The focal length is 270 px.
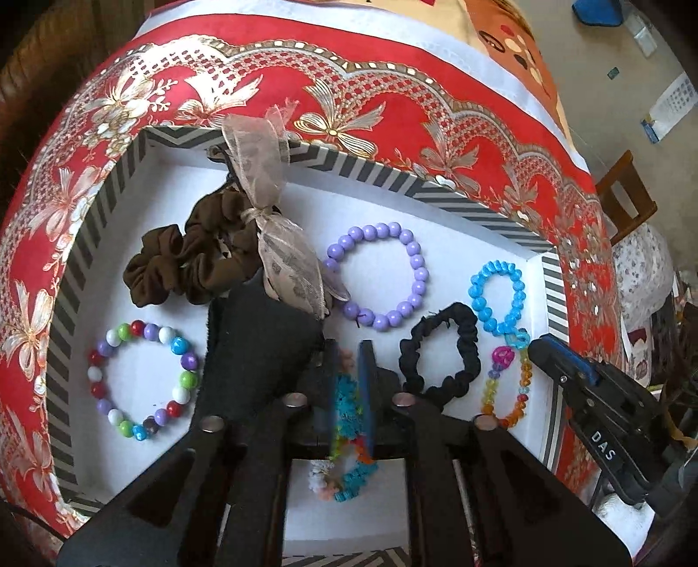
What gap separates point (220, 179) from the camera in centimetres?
14.9

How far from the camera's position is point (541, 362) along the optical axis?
149mm

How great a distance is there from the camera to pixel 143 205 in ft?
0.416

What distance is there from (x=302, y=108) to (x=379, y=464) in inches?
10.12

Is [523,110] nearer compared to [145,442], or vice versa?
[145,442]

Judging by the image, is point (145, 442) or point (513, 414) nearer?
point (145, 442)

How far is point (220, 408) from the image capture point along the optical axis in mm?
87

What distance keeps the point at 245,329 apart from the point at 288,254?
3.8 centimetres

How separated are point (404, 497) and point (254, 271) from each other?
0.163m

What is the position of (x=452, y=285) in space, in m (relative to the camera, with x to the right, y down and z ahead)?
(0.074, 0.000, 0.178)

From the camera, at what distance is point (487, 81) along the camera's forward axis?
0.213 m

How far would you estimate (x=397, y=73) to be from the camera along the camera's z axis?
19.1 centimetres

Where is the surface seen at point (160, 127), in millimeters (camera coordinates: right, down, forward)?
(-110, -94, 111)

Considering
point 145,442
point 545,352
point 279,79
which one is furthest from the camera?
point 279,79

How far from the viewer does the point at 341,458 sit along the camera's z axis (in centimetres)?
12.7

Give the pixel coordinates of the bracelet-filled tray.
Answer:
(452, 206)

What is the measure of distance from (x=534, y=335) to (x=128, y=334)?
0.292 m

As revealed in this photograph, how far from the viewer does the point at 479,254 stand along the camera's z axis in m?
0.194
